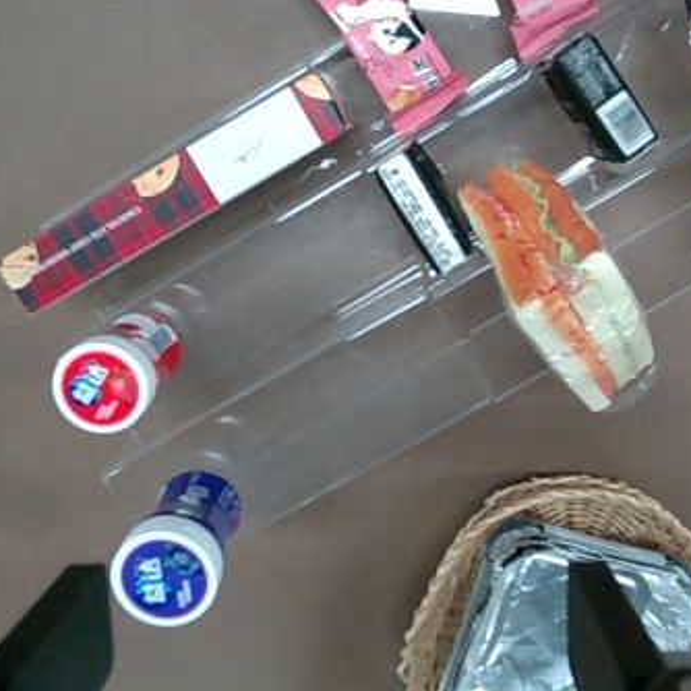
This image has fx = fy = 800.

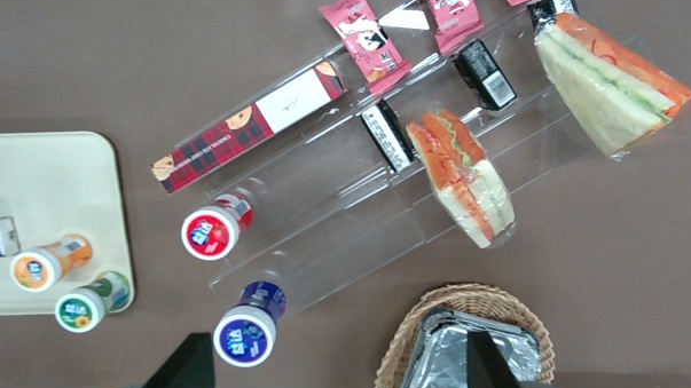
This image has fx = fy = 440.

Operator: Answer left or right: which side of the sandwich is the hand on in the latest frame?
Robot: Left
